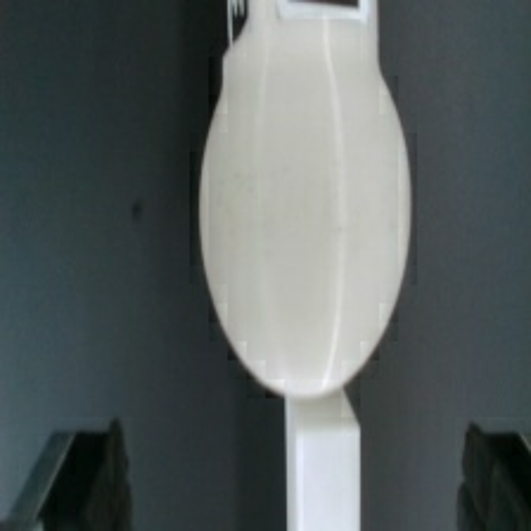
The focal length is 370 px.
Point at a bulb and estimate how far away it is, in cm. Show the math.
Location: (299, 202)
Edges: (200, 199), (408, 199)
Size in the image = 408 - 200 = 208 px
True size: about 5.3 cm
Depth = focal length * true size / size in the image = 370 * 5.3 / 208 = 9.4 cm
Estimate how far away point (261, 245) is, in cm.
9.0
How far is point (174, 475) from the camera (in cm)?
14.7
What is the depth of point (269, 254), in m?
0.090
